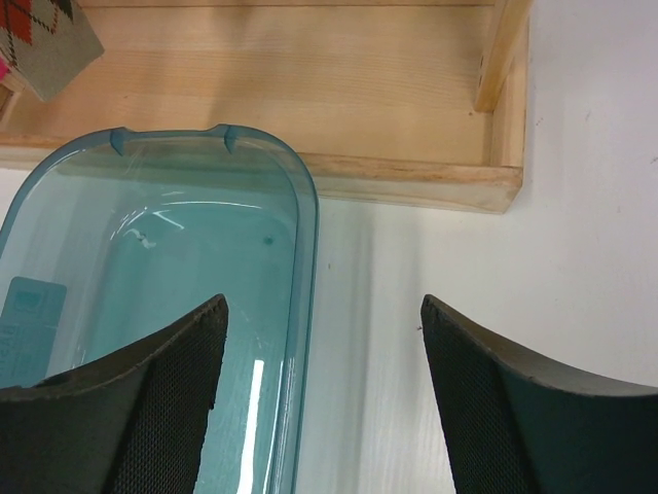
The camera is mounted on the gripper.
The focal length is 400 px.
Compute the depth of the surface at (359,179) in camera coordinates. Reply in plain English. Answer: The surface at (359,179) appears at a camera distance of 31.7 centimetres.
The surface at (189,215) or the surface at (138,134), which one's closer? Reply in plain English. Answer: Comparing the surface at (138,134) with the surface at (189,215), the nearer to the camera is the surface at (138,134).
At what distance from the camera does the surface at (99,297) appear? Reply in plain English. Answer: From the viewpoint of this photo, the surface at (99,297) is 37.1 centimetres away.
Find the depth of the surface at (83,401). Reply in plain English. Answer: The surface at (83,401) sits 6.2 centimetres from the camera.
